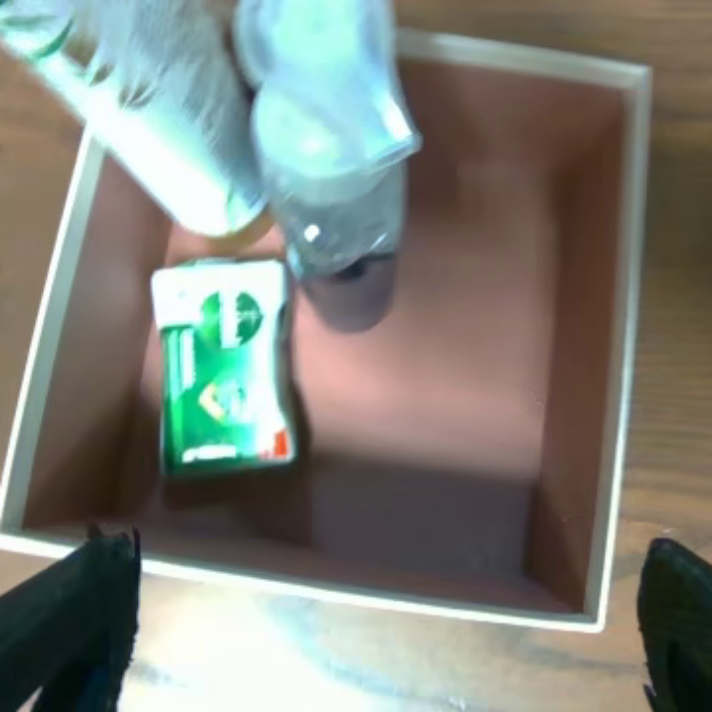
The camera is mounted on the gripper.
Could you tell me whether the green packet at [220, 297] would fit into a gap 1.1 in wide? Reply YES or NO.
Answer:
NO
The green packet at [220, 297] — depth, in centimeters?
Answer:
approximately 27.0 cm
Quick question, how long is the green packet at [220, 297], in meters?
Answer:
approximately 0.089 m
